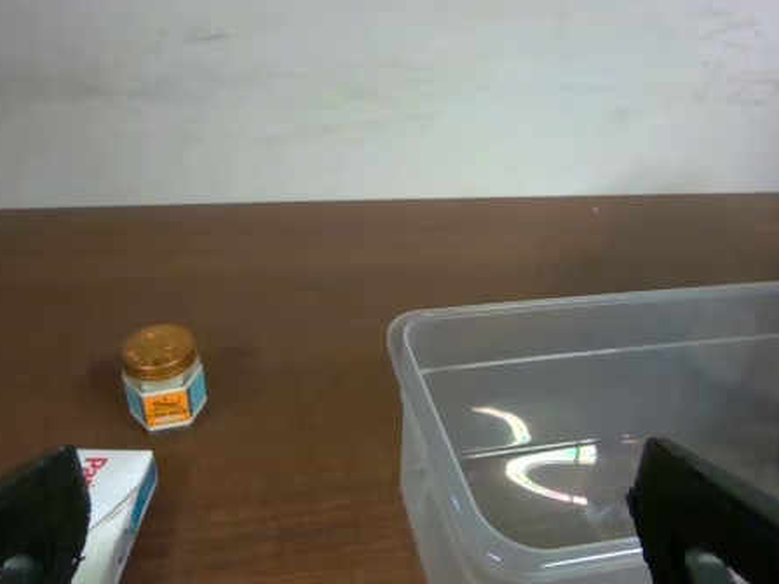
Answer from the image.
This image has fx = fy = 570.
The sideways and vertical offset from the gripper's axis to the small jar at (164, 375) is 10.9 cm left and 11.3 cm down.
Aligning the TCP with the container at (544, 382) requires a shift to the right.
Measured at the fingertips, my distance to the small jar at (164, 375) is 23.7 cm.
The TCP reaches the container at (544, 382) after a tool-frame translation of 9.3 cm right, 11.1 cm down and 17.0 cm forward.
